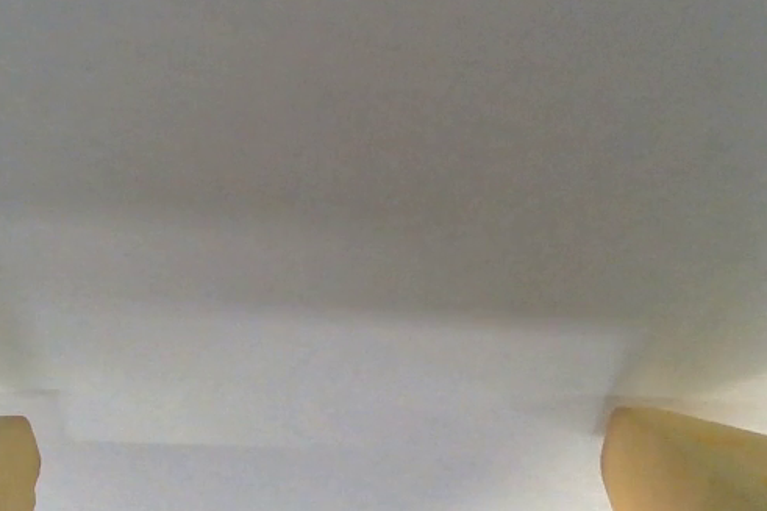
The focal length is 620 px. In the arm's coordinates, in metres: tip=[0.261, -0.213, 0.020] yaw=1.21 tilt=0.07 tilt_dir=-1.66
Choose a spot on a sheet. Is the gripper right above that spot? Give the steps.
Sheet: at (299, 153)
Spot straight below the gripper: (317, 407)
Error right in the image ≈ -0.002 m
Error up in the image ≈ 0.044 m
Image right, in the arm's axes = (cos(yaw), sin(yaw)) = (cos(1.21), sin(1.21)) = (0.353, 0.936)
Image up, in the arm's axes = (-sin(yaw), cos(yaw)) = (-0.936, 0.353)
Move = error right × image right + error up × image up = -0.002 × (0.353, 0.936) + 0.044 × (-0.936, 0.353) = (-0.042, 0.014) m
New position = tip + move = (0.261, -0.213) + (-0.042, 0.014) = (0.219, -0.199) m
Distance to move = √((-0.042)² + 0.014²) = 0.044 m
Lined up (within 0.02 m)? 0.044 ≥ 0.02, so no
